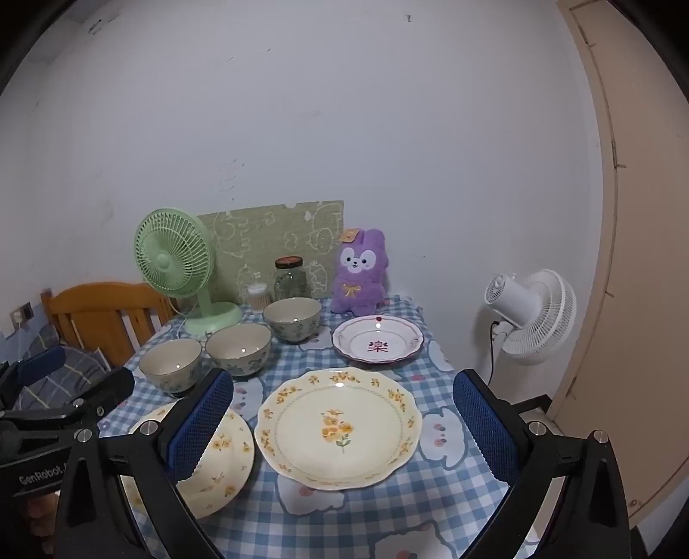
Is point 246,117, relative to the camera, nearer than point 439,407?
No

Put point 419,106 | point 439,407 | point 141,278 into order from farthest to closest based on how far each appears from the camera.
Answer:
point 141,278 > point 419,106 > point 439,407

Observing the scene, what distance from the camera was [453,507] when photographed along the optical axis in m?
0.200

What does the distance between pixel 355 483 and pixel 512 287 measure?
598 mm

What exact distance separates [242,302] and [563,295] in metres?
0.904

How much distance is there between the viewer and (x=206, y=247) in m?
0.502

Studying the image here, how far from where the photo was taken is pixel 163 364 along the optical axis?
400 millimetres

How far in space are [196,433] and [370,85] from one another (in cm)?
79.1

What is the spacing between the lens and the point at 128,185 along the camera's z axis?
0.594m

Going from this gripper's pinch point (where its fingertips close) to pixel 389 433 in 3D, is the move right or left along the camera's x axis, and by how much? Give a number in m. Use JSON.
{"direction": "right", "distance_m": 0.060}

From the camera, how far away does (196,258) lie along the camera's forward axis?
1.637ft

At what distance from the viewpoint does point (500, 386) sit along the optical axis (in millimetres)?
973

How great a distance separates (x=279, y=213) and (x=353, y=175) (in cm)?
22.3

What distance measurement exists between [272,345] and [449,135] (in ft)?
2.370

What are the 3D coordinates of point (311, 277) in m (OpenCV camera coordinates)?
(-0.086, -0.050, 0.745)

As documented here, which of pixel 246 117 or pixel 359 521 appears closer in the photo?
pixel 359 521

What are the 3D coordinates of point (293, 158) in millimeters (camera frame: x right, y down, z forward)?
(-129, -360, 623)

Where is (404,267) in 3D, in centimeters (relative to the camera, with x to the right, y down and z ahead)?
(17.7, -8.1, 74.5)

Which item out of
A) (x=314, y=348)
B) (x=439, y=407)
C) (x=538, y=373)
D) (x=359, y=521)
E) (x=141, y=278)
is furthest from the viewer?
(x=538, y=373)

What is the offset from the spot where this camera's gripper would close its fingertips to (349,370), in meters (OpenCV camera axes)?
(0.011, 0.082, 0.276)

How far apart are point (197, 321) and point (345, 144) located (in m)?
0.607

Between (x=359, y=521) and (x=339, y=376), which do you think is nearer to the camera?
(x=359, y=521)

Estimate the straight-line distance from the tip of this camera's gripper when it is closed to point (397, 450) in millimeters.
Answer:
216

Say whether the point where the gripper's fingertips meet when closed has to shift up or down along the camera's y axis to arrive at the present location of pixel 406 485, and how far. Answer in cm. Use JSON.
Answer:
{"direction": "down", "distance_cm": 18.1}

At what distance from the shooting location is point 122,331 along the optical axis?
29.81 inches

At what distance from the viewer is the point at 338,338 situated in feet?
1.663

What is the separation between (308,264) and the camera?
730 millimetres
